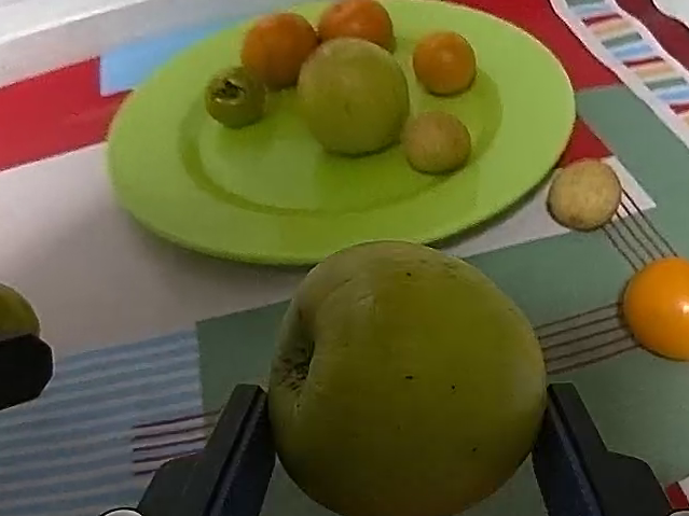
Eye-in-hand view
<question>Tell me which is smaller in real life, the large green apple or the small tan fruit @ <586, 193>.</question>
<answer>small tan fruit</answer>
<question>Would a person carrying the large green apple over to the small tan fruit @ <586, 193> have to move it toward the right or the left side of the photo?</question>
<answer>right</answer>
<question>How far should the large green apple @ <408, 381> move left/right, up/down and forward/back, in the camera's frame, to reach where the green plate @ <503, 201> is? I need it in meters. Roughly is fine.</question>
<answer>0.04 to the right, 0.03 up and 0.15 forward</answer>
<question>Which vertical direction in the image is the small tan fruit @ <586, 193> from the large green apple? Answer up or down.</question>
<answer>up</answer>
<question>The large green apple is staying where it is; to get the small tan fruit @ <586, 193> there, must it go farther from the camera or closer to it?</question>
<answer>closer</answer>
